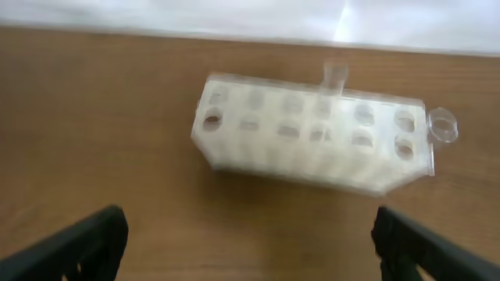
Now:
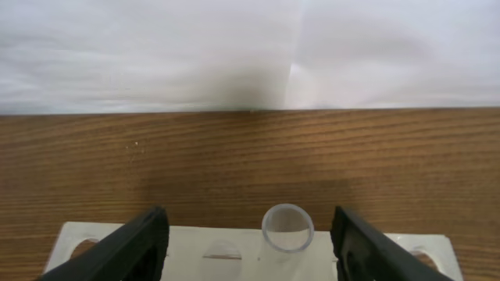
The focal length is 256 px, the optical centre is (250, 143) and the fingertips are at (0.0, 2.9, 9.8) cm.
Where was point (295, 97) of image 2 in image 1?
[343, 34]
